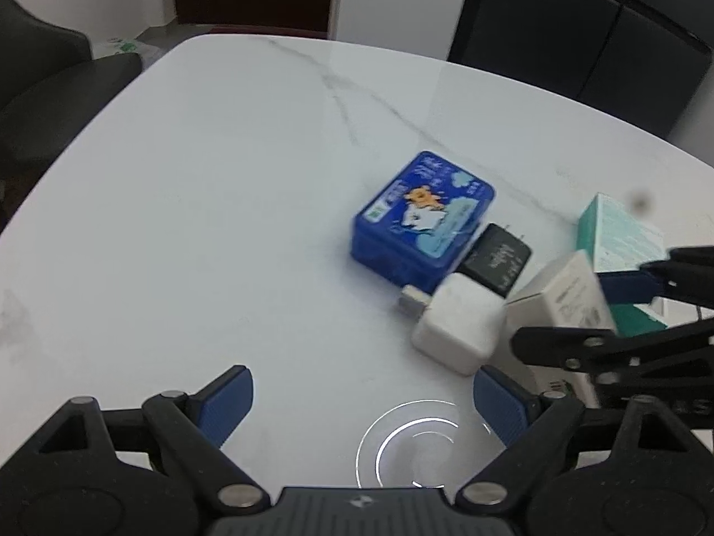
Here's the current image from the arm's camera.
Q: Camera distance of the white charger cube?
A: About 20.0 cm from the camera.
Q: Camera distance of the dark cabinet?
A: About 87.6 cm from the camera.
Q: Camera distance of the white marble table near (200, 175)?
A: About 27.2 cm from the camera.
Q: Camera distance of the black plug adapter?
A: About 24.1 cm from the camera.
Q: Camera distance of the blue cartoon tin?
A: About 23.2 cm from the camera.
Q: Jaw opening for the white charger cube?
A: About 4.1 cm, judging by the image.
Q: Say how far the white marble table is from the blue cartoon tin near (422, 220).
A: Around 16.0 cm, point to point.
